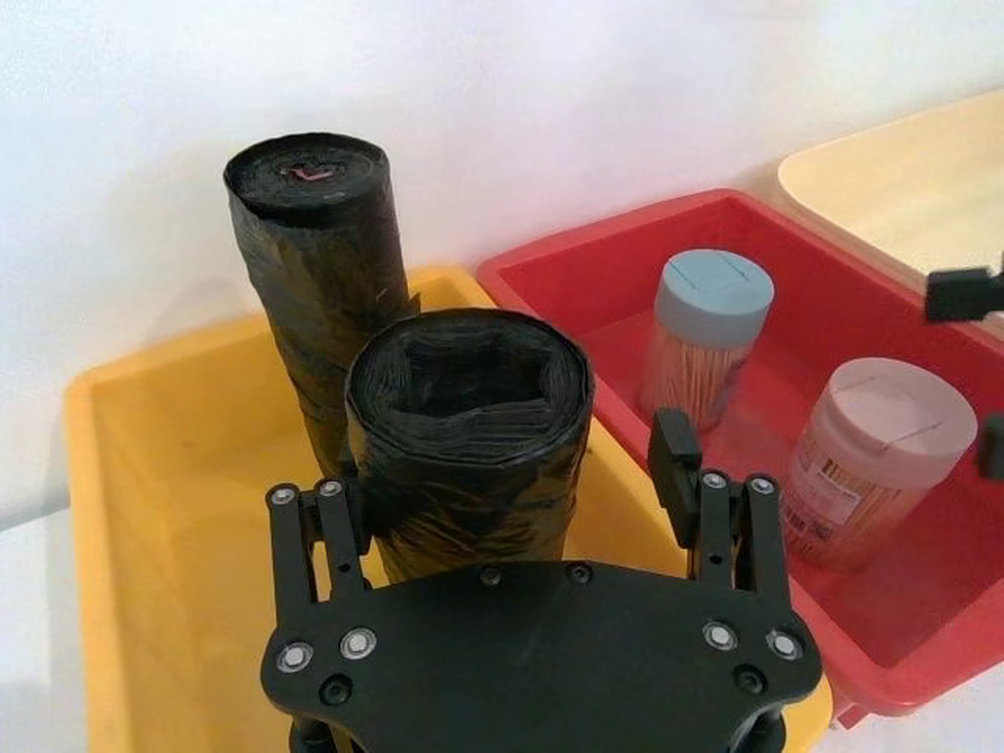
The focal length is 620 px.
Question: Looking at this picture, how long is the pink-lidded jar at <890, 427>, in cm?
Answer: 9.1

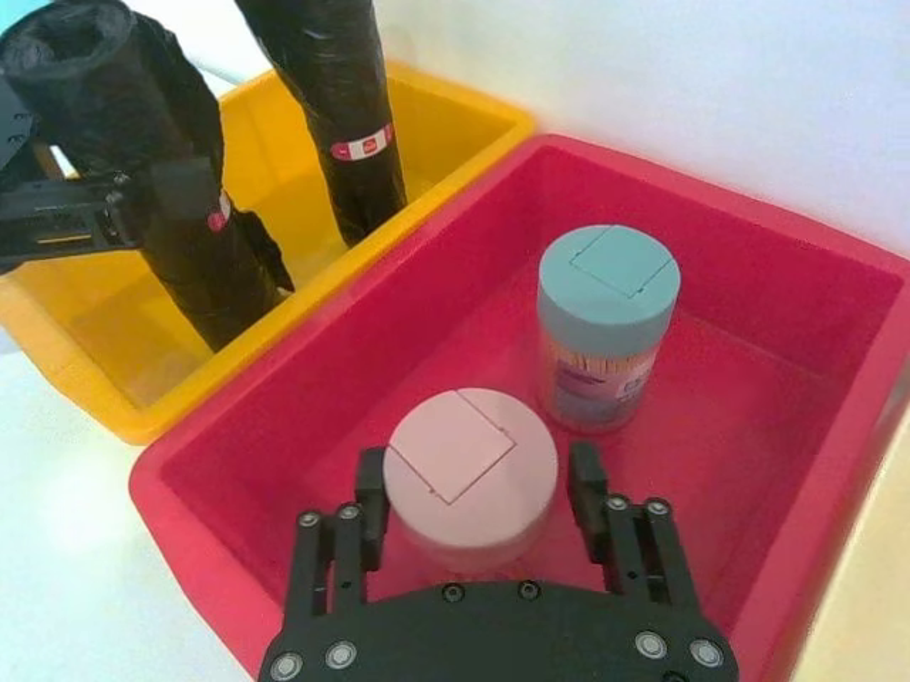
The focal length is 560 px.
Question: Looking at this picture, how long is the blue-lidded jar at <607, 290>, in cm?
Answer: 8.7

